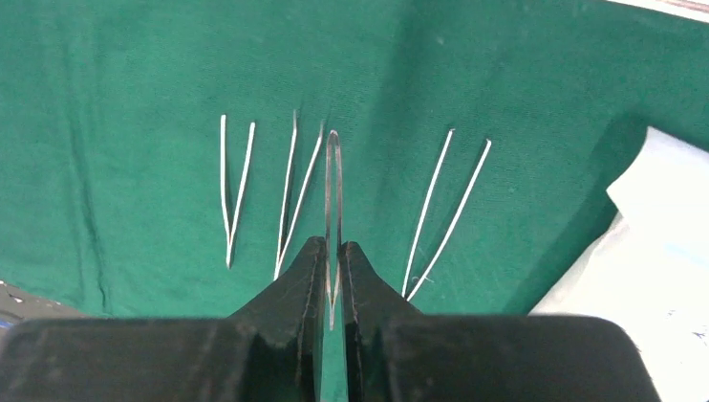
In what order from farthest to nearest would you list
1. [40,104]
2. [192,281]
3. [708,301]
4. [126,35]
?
[192,281], [40,104], [126,35], [708,301]

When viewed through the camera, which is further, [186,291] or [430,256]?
[186,291]

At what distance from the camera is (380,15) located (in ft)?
0.547

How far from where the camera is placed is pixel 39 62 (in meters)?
0.213

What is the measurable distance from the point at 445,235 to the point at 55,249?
27.9 centimetres

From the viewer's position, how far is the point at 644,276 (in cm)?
16.0

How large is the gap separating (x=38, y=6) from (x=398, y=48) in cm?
17.9

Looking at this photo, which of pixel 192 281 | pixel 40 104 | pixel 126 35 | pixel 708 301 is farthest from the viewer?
pixel 192 281

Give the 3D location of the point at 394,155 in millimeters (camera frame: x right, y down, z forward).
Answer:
(19, -21, 197)

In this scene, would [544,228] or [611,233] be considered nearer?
[611,233]

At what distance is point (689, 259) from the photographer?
0.505 feet

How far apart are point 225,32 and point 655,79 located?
0.576 feet

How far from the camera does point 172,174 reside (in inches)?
9.19

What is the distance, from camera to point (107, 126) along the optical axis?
226mm

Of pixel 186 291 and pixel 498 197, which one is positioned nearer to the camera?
pixel 498 197

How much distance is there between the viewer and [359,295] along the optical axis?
91 mm

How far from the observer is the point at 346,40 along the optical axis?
6.87 inches

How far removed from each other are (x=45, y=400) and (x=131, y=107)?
8.61 inches

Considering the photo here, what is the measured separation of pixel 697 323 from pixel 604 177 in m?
0.064

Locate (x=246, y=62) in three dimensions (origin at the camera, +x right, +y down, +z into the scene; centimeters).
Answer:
(-5.0, -6.4, 18.9)

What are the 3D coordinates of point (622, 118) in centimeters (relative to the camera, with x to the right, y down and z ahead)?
(10.7, -3.3, 16.7)

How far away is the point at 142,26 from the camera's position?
0.190 m

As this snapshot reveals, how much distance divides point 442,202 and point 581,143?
6.4 cm
